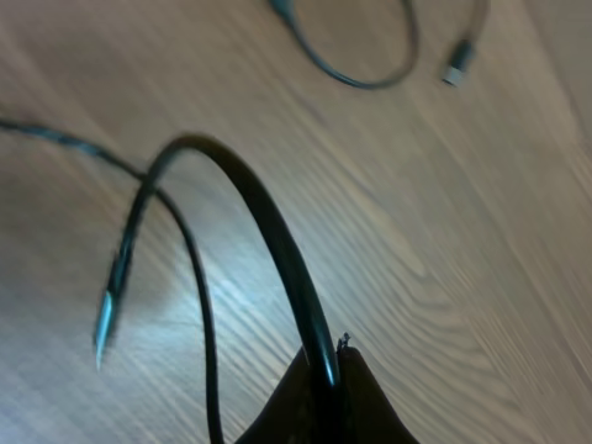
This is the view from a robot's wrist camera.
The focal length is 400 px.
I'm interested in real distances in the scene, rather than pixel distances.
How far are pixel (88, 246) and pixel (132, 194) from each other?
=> Somewhere around 4 cm.
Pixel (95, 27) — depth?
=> That's 23 cm.
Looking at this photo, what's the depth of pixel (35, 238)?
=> I'd say 23 cm.
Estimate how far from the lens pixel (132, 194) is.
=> Its depth is about 24 cm.
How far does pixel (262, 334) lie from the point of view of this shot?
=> Roughly 27 cm.
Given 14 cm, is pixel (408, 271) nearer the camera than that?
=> no
